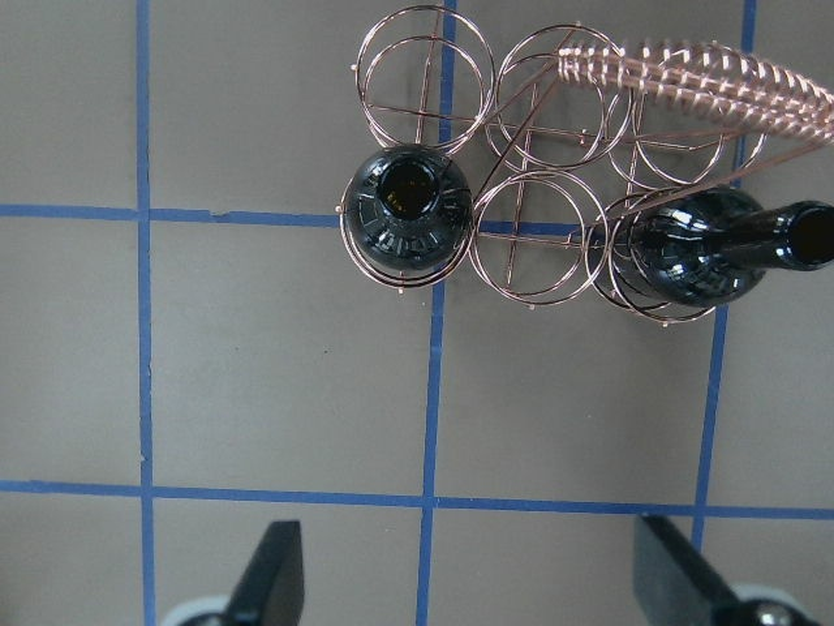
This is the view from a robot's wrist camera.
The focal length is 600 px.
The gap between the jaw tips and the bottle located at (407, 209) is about 0.13 metres.
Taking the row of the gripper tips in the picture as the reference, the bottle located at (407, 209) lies above it.
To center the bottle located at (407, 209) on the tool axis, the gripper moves 0.02 metres to the left and 0.09 metres up.
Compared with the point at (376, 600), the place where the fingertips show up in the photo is higher.
